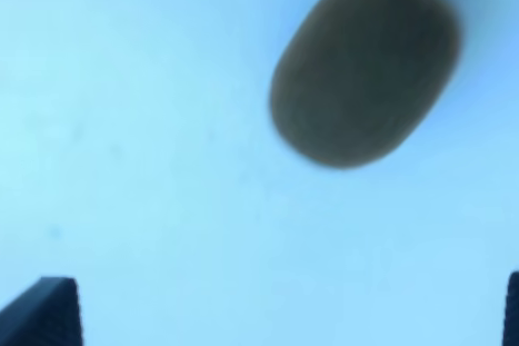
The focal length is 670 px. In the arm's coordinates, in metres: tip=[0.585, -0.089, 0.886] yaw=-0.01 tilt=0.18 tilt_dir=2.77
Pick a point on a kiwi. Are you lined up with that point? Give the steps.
Kiwi: at (368, 66)
Where the gripper would land: (339, 123)
Offset right in the picture ≈ 0.009 m
Offset up in the picture ≈ 0.020 m
Picture right, in the arm's axes = (cos(yaw), sin(yaw)) = (cos(-0.01), sin(-0.01)) = (1.000, -0.010)
Picture up, in the arm's axes = (-sin(yaw), cos(yaw)) = (0.010, 1.000)
Move = offset right * picture right + offset up * picture up = 0.009 * (1.000, -0.010) + 0.020 * (0.010, 1.000) = (0.009, 0.020) m
Target = tip + move = (0.585, -0.089) + (0.009, 0.020) = (0.594, -0.069) m
Length of the move = sqrt(0.009^2 + 0.020^2) = 0.022 m
Lined up (within 0.02 m)? 0.022 >= 0.02, so no
